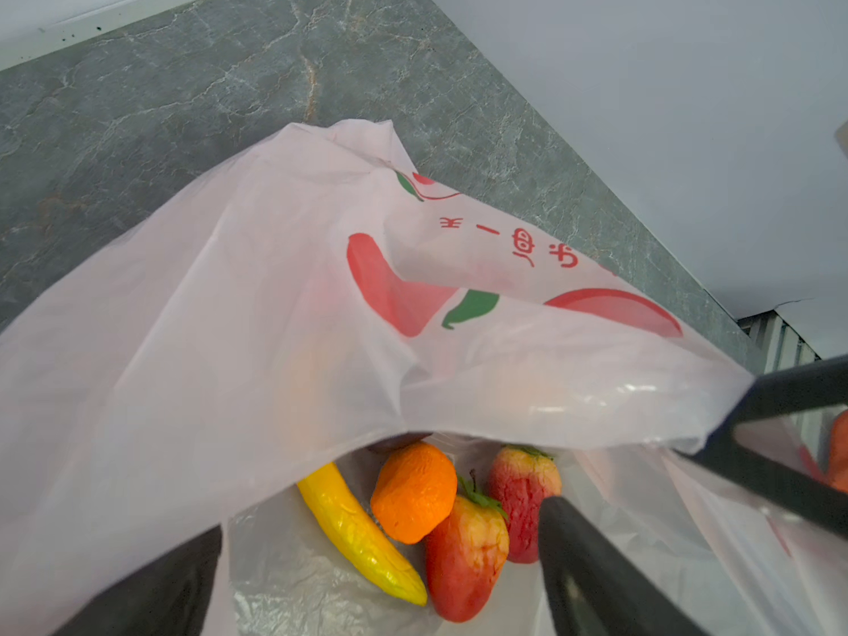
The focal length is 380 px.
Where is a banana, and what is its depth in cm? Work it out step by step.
Pixel: (359, 534)
Endpoints: (344, 556), (381, 529)
Span in pixels = √((381 − 344)² + (556 − 529)²) = 46 px
Real span ≈ 2.7 cm
Distance = focal length × real span / span in pixels = 380 × 2.7 / 46 = 22.3 cm
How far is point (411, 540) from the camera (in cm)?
24.1
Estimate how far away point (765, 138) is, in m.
0.388
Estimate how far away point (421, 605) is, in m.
0.252
